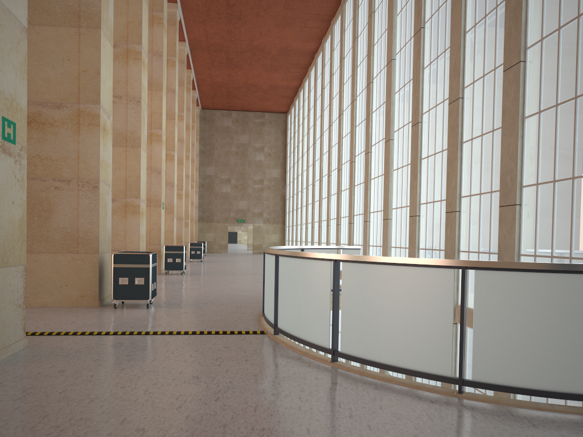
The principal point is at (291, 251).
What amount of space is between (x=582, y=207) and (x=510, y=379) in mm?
5729

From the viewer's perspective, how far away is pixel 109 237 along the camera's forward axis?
15.2 m

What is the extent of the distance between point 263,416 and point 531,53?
11.1 metres

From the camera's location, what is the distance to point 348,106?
30.5 meters

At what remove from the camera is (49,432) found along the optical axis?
510 cm

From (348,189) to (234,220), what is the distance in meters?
33.0

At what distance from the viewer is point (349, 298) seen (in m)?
7.84

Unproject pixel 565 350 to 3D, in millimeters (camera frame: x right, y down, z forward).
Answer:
(3299, 1189, 6063)

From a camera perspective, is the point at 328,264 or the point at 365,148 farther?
the point at 365,148

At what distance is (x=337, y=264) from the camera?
319 inches

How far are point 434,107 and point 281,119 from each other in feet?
150

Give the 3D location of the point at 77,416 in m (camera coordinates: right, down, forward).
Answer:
(-2.36, 1.82, 5.54)

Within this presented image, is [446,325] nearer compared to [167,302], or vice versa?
[446,325]

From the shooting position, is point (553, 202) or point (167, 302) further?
point (167, 302)

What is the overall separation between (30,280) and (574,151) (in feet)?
45.2

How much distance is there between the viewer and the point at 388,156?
22375 mm

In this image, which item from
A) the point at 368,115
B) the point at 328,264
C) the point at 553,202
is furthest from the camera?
the point at 368,115

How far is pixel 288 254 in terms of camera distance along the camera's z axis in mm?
9406

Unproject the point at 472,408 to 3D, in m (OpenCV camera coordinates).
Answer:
(2.18, 1.89, 6.07)

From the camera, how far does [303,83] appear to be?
48.7m

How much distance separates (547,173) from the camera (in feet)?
37.5

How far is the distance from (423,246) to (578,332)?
500 inches

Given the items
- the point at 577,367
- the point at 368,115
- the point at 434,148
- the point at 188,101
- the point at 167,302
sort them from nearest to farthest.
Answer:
1. the point at 577,367
2. the point at 167,302
3. the point at 434,148
4. the point at 368,115
5. the point at 188,101
